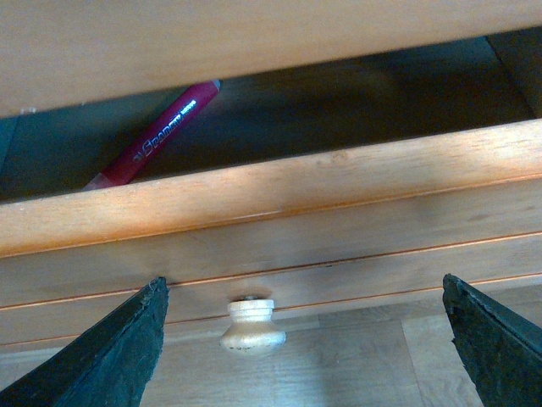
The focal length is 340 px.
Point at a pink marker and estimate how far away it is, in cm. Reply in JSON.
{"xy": [157, 136], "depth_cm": 21.3}
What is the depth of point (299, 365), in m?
0.42
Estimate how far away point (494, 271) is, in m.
0.12
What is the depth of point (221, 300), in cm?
12.0
